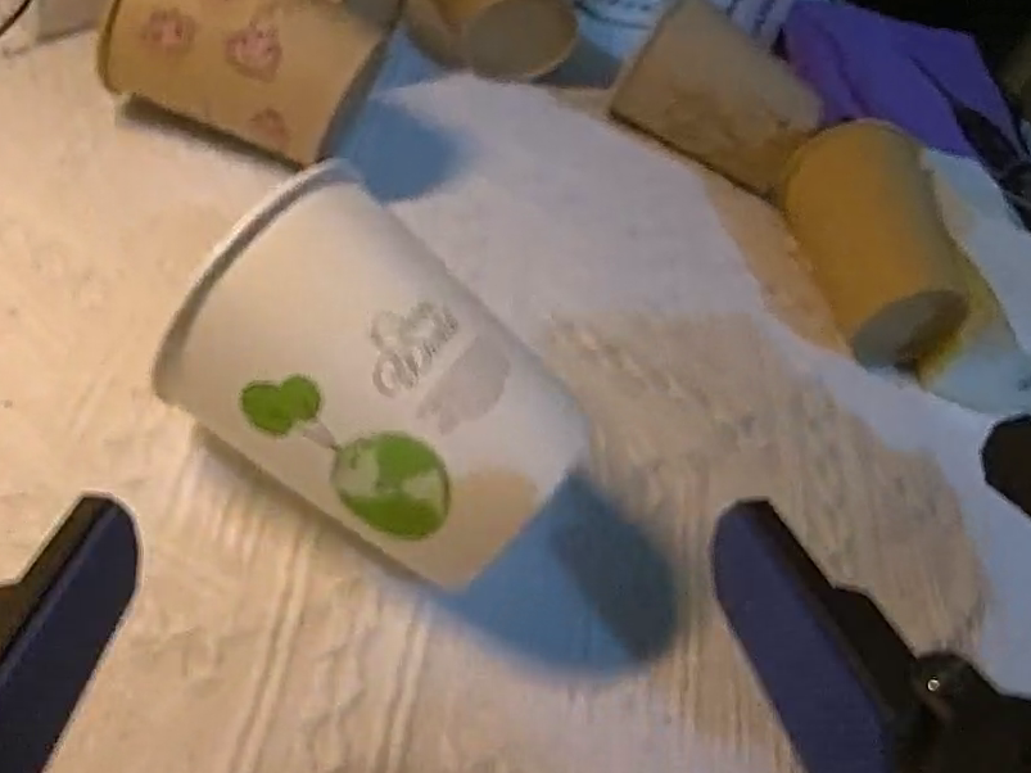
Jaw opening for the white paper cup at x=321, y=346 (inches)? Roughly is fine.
2
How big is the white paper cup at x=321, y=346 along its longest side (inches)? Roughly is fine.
3
